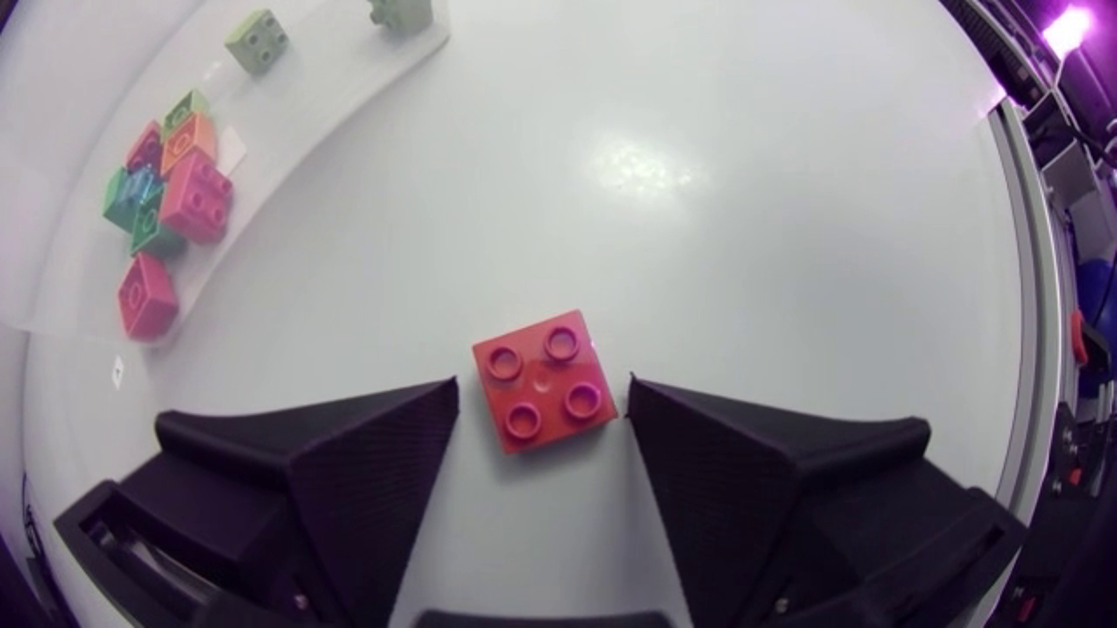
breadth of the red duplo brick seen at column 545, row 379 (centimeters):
3.2
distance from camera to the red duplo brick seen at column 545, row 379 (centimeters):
10.3
